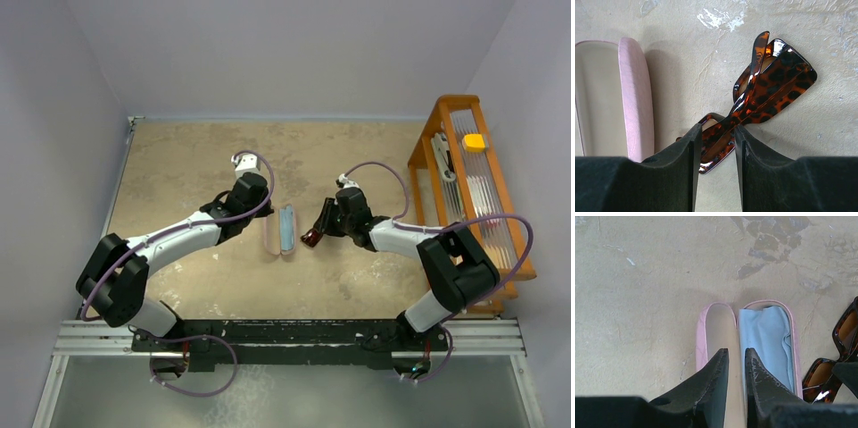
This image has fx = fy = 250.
Projected onto the approach axis, the distance from the fingertips to the blue cloth at <764, 342> comes to 2.5 inches.
In the photo, the blue cloth at <764, 342> is found to the right of the gripper.
